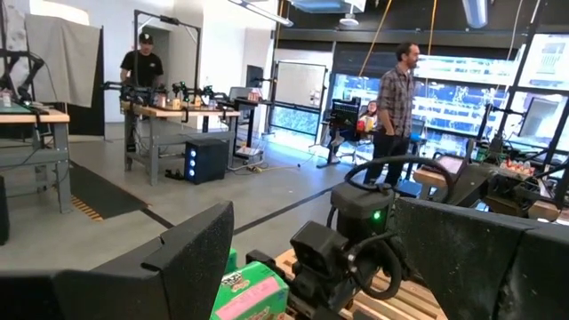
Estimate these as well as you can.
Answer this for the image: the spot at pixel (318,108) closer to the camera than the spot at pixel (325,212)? nope
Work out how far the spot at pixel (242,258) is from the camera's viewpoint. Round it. approximately 2.1m
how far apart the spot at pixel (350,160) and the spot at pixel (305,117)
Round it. approximately 1.1m
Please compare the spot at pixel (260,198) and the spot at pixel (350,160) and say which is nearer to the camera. the spot at pixel (260,198)
